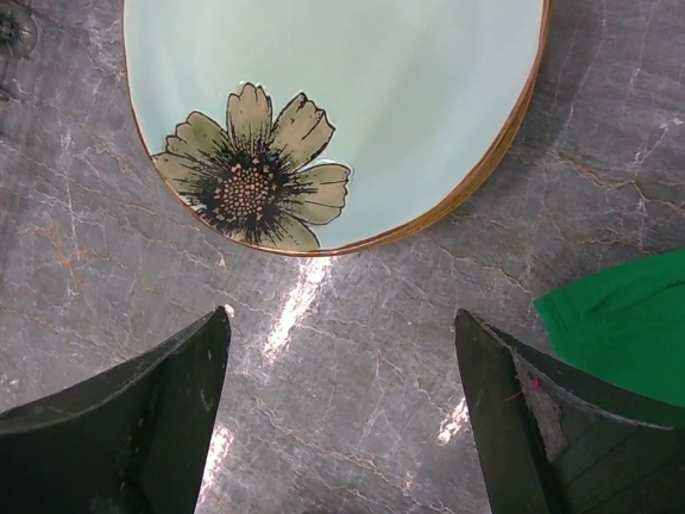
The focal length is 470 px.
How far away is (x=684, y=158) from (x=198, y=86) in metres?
0.217

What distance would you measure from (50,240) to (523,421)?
0.331 meters

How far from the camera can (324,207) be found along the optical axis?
0.207 m

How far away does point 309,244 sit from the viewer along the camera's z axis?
0.202 meters

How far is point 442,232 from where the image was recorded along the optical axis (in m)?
0.216

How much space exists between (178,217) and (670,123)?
0.804 feet

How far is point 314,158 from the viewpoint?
21.2 cm

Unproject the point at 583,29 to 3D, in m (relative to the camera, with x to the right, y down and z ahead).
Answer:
(0.098, -0.093, 0.187)

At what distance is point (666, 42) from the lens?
0.176 meters

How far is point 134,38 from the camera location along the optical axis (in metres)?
0.230

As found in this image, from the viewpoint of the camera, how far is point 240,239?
8.36 inches

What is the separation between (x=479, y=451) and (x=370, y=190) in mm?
112

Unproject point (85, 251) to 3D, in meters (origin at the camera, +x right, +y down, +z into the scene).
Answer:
(-0.170, -0.003, 0.307)

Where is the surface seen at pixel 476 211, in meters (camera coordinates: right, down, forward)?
(0.060, -0.021, 0.209)

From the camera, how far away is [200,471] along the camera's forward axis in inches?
4.73

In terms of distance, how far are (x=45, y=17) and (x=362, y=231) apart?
0.271 meters

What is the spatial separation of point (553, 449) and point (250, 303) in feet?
0.659

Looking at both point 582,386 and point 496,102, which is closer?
point 582,386

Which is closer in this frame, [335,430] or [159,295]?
[335,430]

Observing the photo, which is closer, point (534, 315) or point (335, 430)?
point (534, 315)

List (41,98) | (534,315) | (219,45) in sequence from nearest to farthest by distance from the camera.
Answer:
1. (534,315)
2. (219,45)
3. (41,98)

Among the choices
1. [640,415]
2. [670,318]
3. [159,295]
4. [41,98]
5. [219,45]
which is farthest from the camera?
[41,98]

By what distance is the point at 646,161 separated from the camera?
182 millimetres
